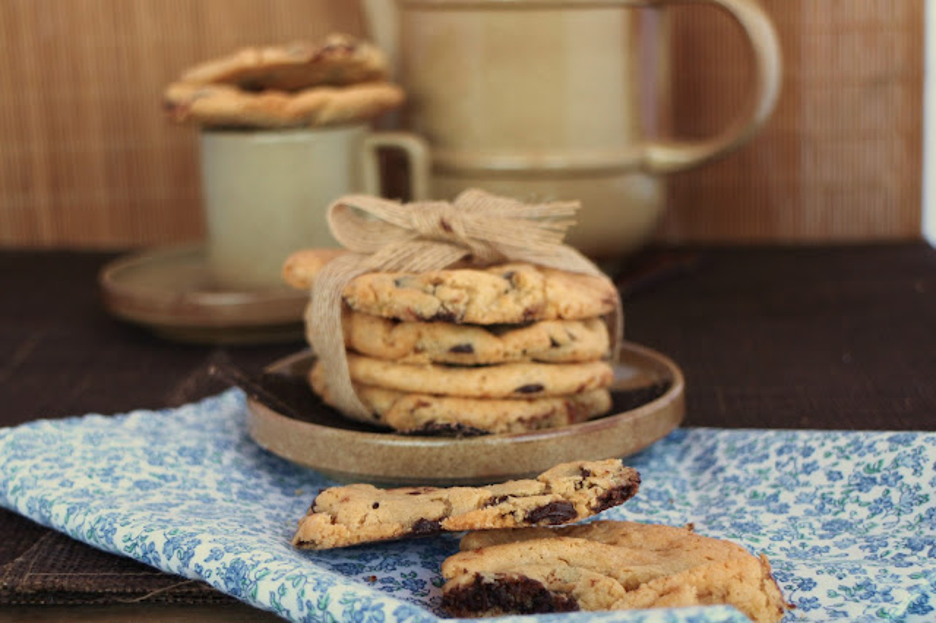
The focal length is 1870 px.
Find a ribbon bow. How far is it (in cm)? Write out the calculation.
Location: (430, 250)
Edge pixels: (310, 303), (576, 204)
Apparent size = √((576 - 310)² + (303 - 204)²) = 284 px
Actual size ≈ 9.3 cm
Distance from the camera = focal length · actual size / apparent size = 1870 · 9.3 / 284 = 61.2 cm
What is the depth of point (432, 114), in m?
0.84
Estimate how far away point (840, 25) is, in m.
0.94
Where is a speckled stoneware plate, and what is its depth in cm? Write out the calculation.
Location: (473, 455)
Edge pixels: (262, 446), (683, 411)
Apparent size = √((683 - 262)² + (446 - 411)²) = 422 px
Actual size ≈ 13.0 cm
Distance from the camera = focal length · actual size / apparent size = 1870 · 13.0 / 422 = 57.6 cm
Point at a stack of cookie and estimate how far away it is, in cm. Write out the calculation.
Location: (471, 347)
Edge pixels: (307, 321), (606, 356)
Apparent size = √((606 - 307)² + (356 - 321)²) = 301 px
Actual size ≈ 9.4 cm
Distance from the camera = focal length · actual size / apparent size = 1870 · 9.4 / 301 = 58.4 cm
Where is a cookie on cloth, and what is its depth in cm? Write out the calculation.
Location: (465, 506)
Edge pixels: (299, 527), (638, 483)
Apparent size = √((638 - 299)² + (527 - 483)²) = 342 px
Actual size ≈ 9.4 cm
Distance from the camera = focal length · actual size / apparent size = 1870 · 9.4 / 342 = 51.4 cm
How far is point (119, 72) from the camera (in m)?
0.99
